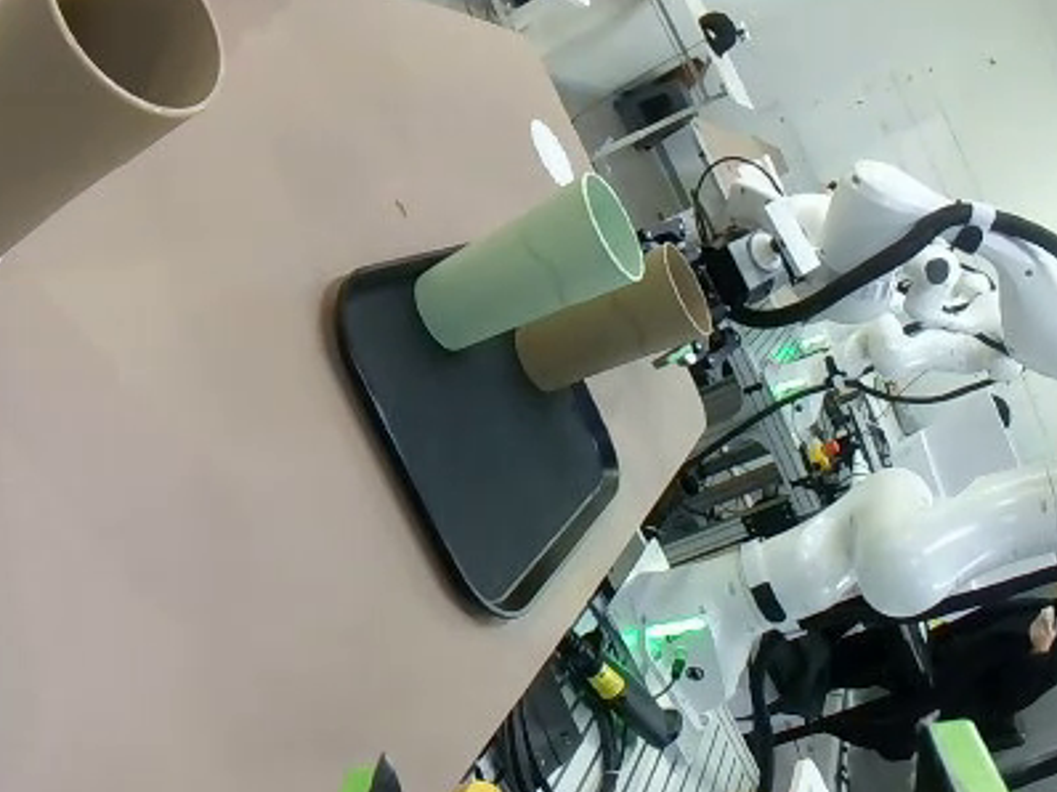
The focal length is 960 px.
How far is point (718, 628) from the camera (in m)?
1.157
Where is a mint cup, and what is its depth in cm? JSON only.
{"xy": [572, 251], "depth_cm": 64.6}
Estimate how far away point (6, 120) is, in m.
0.265
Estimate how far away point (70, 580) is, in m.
0.354
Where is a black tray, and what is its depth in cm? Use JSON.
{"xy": [508, 463], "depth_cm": 74.8}
